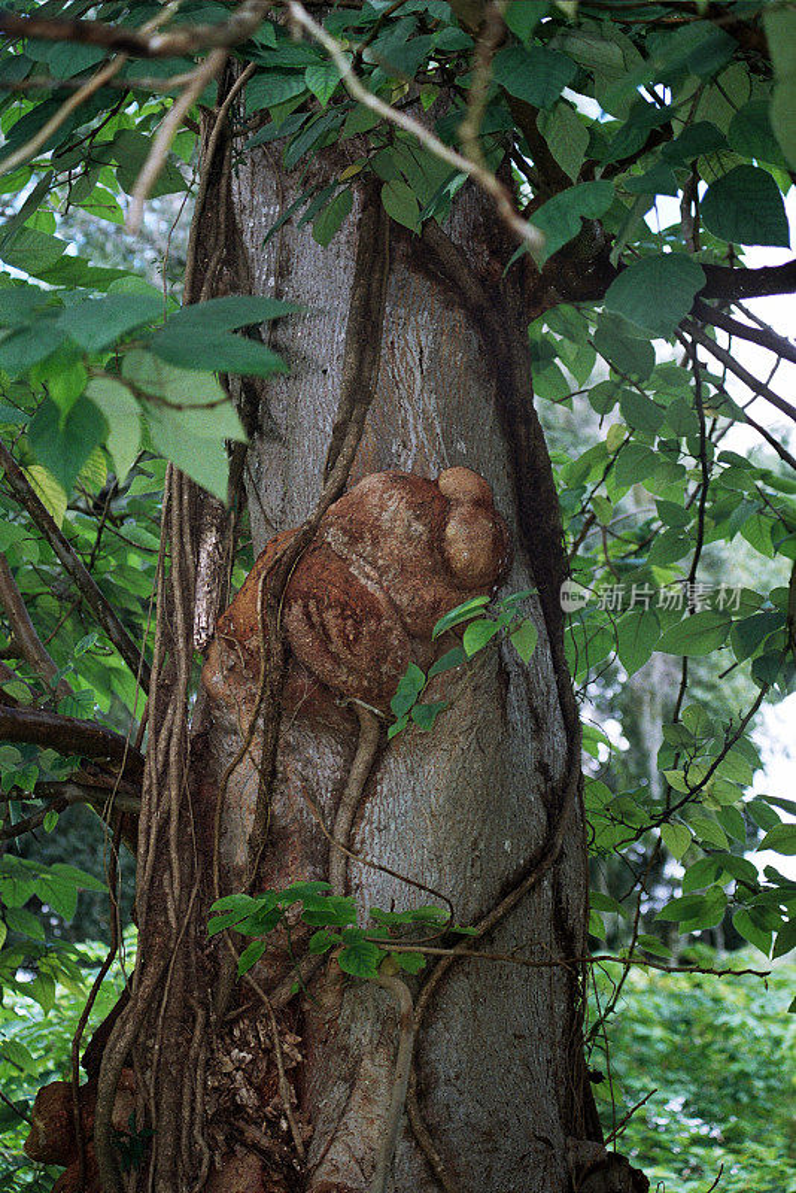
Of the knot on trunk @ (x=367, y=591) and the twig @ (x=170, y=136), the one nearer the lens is the twig.
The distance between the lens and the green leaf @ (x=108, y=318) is 1.14 m.
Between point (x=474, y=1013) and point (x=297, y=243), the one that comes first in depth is point (x=474, y=1013).
